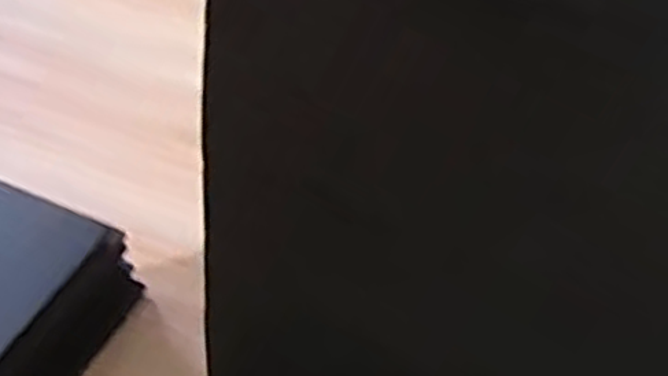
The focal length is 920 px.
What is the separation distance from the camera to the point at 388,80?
52.3cm

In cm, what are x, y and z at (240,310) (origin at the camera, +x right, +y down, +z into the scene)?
(-5.8, 7.5, 56.0)

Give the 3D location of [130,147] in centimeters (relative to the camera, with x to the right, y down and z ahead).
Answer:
(-19.7, -4.0, 88.0)

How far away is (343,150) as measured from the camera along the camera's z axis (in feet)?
1.76

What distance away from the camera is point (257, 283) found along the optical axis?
1.831 feet

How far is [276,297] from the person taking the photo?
55.9 centimetres

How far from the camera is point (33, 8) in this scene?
1021 millimetres

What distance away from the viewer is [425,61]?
0.51 meters

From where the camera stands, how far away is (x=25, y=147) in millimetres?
868

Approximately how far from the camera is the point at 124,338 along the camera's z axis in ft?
2.31

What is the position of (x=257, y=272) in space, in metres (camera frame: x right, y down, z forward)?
(-0.047, 0.051, 0.558)

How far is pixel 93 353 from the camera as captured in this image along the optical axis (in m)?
0.68
